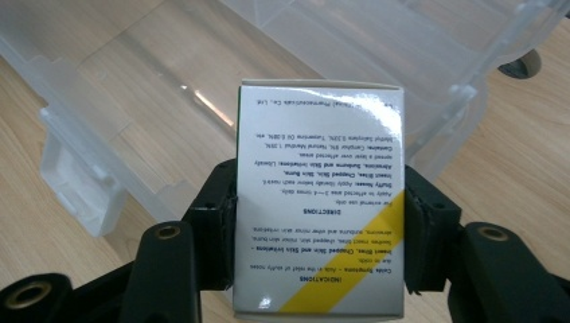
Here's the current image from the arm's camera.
**Question:** What's the distance between the spot at 266,97 and the spot at 49,255? (Unit: inches)
**Answer:** 10.1 inches

**Question:** What's the range from the camera to the spot at 190,49? (Unit: inches)
**Answer:** 11.9 inches

**Question:** The spot at 266,97 and the spot at 49,255: which is further from the camera?
**Answer:** the spot at 49,255

**Question:** What distance separates the spot at 136,111 from the camera? (Unit: inches)
**Answer:** 11.0 inches

**Question:** The spot at 170,158 closer than the spot at 338,27? Yes or no?
**Answer:** yes

